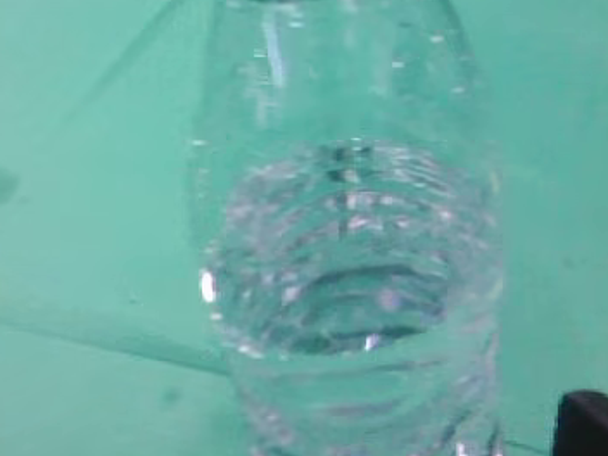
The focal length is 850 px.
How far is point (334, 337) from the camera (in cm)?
13.5
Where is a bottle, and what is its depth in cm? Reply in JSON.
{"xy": [358, 377], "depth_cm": 14.0}
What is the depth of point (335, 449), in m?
0.155
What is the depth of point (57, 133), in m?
0.398
